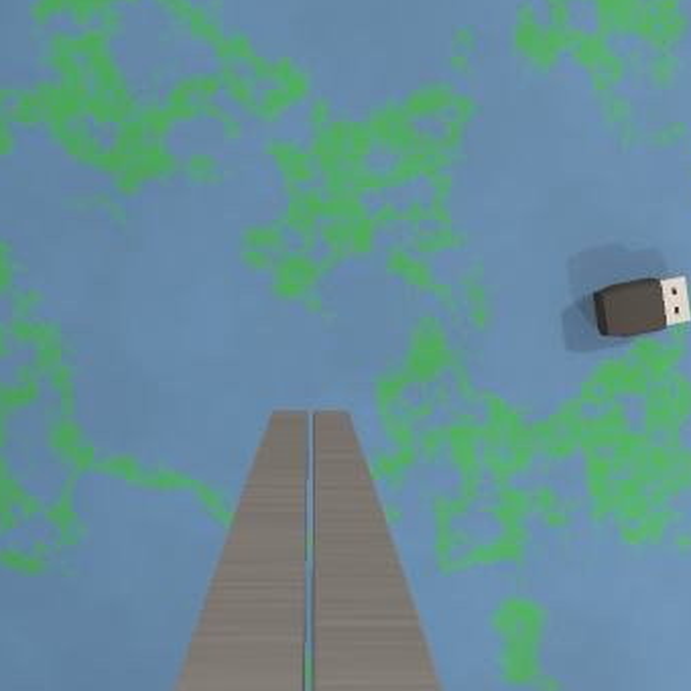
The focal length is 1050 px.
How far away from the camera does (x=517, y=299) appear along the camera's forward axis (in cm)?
32.7

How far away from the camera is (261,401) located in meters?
0.321

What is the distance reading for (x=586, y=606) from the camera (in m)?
0.342

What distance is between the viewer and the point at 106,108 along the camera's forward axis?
30.6cm

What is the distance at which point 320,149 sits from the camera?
0.315 metres

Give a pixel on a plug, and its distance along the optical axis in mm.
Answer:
[641, 305], 322 mm

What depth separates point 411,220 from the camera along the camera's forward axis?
0.321 meters

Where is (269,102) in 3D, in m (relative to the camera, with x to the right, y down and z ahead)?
(-0.023, -0.073, 0.311)

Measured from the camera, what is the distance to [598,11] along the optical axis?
1.050 ft

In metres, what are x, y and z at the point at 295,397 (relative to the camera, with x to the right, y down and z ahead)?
(-0.015, 0.016, 0.323)

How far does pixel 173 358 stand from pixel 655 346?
152 millimetres

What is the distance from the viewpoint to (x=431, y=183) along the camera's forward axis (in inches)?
12.60
